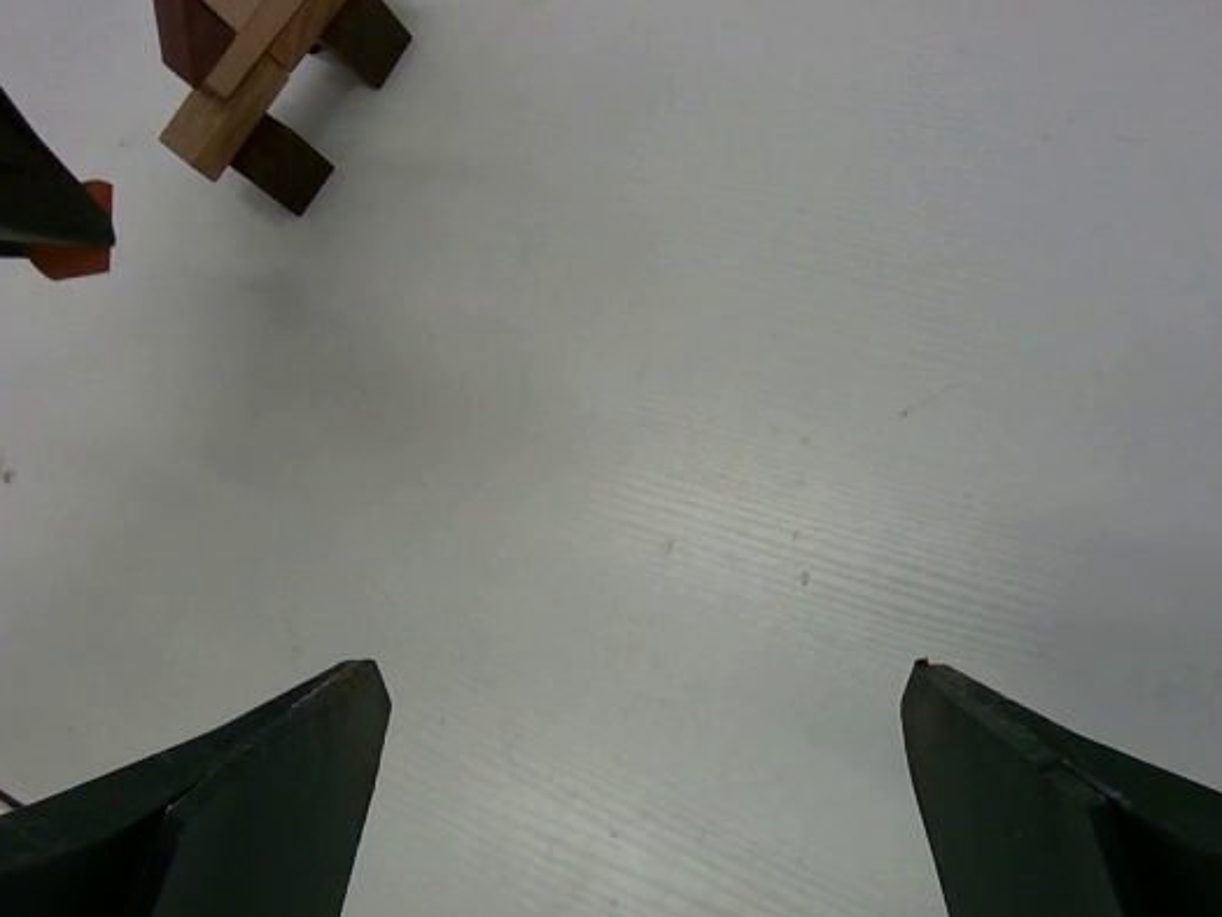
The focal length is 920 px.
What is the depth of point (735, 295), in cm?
35.1
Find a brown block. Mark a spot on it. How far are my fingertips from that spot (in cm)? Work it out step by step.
Where the fingertips would meet: pixel (638, 682), depth ~ 14.9 cm
Brown block: pixel (281, 162), depth ~ 41.2 cm
Forward = object depth - fingertip depth = 41.2 - 14.9 = 26.3 cm
Right of the fingertips ~ -16.1 cm
Down from the fingertips ~ -19.8 cm
Distance = sqrt(forward**2 + right**2 + down**2) = sqrt(26.3**2 + (-16.1)**2 + (-19.8)**2) = 36.6 cm
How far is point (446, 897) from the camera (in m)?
0.35
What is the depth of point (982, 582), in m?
0.30
